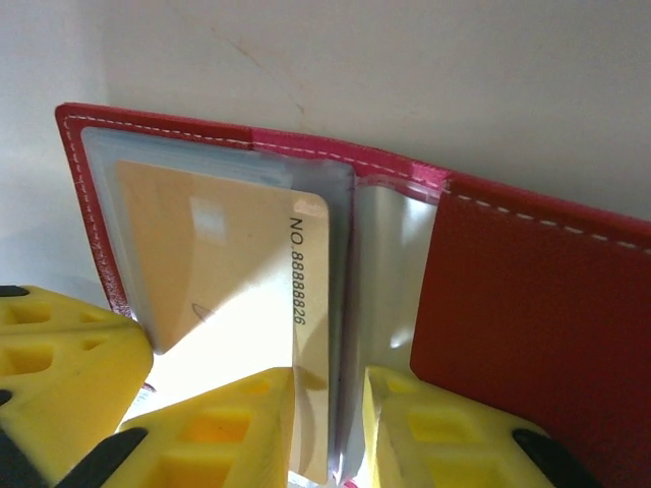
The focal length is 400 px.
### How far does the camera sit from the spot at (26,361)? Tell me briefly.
Roughly 100 mm from the viewpoint.

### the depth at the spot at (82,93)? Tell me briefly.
It's roughly 106 mm from the lens.

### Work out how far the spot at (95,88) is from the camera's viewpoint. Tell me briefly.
Around 103 mm.

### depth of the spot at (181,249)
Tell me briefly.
I'd estimate 97 mm.

